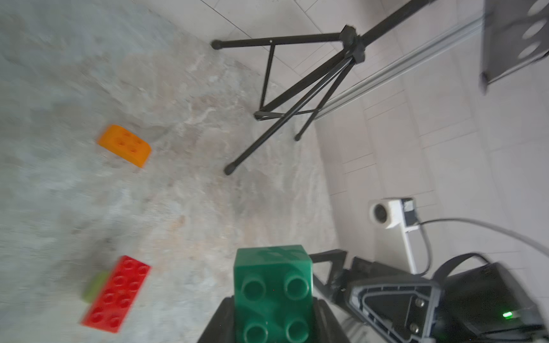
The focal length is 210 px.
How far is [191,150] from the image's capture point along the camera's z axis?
0.392m

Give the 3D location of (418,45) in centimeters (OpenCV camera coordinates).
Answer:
(41.2, -33.4, 63.0)

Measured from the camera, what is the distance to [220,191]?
16.29 inches

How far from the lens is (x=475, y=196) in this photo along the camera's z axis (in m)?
0.538

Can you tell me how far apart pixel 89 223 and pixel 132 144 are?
11.0cm

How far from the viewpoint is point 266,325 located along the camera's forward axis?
0.071m

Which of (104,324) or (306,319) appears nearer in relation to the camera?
(306,319)

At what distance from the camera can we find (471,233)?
53.6 centimetres

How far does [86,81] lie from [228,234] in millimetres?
298

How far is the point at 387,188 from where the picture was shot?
0.669 meters

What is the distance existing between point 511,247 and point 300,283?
0.701 metres

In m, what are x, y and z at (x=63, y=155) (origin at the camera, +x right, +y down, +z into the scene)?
(-0.254, -0.018, 0.264)

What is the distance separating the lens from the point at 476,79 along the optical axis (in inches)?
22.17

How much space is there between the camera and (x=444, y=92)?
60.4 cm

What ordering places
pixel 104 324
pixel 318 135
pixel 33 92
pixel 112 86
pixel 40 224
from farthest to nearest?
pixel 318 135 > pixel 112 86 > pixel 33 92 > pixel 40 224 > pixel 104 324

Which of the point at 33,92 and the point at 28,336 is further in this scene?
the point at 33,92

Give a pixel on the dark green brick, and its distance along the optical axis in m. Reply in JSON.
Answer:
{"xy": [272, 299], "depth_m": 0.073}

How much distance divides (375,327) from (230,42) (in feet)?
1.705
